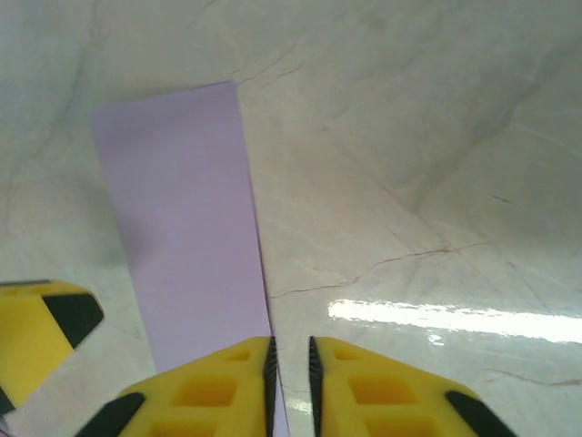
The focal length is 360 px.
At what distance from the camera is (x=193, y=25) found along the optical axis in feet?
0.477

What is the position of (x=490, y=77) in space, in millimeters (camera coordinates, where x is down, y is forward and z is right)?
(-39, 98, 56)

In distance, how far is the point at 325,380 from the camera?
0.221ft

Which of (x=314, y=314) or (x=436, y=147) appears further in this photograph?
(x=314, y=314)

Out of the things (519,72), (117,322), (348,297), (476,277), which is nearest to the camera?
(519,72)

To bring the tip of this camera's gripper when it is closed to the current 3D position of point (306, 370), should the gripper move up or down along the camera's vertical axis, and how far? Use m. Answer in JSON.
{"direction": "down", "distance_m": 0.036}

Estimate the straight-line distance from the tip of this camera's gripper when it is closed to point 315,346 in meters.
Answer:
0.013

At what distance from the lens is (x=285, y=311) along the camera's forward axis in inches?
6.45

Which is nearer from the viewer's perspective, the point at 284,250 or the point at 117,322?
the point at 284,250

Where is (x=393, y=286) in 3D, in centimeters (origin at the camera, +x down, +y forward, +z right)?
(2.5, 13.2, 3.9)

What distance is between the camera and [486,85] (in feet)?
0.324

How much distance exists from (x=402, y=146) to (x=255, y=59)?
0.064 metres

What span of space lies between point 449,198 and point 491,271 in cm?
2.7

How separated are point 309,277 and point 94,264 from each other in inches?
6.82

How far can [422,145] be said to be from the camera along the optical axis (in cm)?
11.2

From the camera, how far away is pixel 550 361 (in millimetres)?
111

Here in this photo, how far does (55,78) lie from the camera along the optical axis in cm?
20.8

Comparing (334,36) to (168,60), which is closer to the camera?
(334,36)

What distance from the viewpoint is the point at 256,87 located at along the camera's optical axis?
13.8 centimetres

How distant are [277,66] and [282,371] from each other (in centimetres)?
14.0

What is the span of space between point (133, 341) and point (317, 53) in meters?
0.225

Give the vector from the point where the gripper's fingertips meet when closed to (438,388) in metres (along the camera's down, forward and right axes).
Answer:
(-0.005, -0.029, 0.026)

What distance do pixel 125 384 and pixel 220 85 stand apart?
0.245 meters

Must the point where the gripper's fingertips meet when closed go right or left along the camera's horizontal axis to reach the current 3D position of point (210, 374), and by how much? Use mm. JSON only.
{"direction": "left", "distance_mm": 17}

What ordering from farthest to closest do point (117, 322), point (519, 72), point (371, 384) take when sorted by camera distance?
point (117, 322) → point (519, 72) → point (371, 384)

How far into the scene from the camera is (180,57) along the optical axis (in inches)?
6.05

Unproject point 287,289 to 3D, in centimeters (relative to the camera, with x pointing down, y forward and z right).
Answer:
(3.1, 15.9, 0.0)
